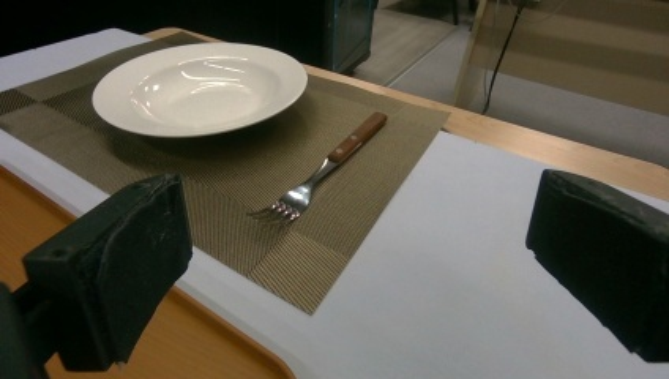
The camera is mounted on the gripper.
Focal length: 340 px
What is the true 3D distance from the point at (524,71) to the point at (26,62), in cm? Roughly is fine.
144 cm
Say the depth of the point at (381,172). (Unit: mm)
314 mm
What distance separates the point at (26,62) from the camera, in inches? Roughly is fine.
18 in
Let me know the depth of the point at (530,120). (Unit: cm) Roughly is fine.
178 cm
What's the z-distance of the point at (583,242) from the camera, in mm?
74 mm
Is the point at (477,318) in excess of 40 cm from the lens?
no
